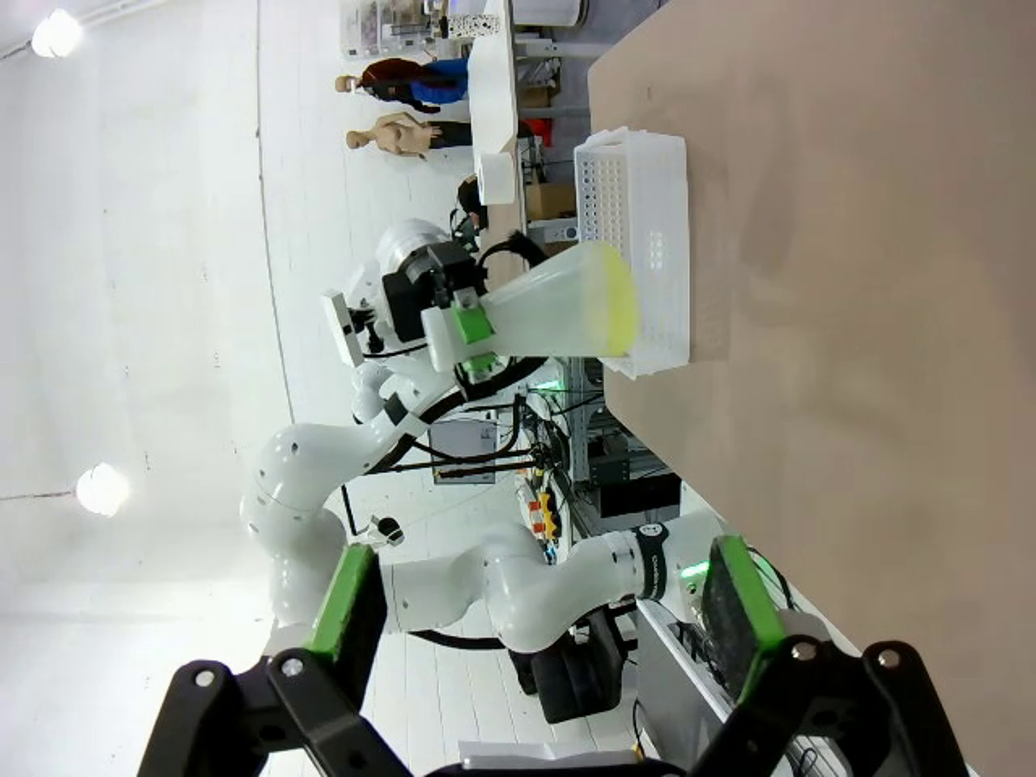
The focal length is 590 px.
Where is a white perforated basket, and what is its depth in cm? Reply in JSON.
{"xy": [632, 174], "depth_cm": 59.3}
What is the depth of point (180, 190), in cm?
362.9
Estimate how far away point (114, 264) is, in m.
3.628
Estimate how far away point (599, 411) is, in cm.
206.7
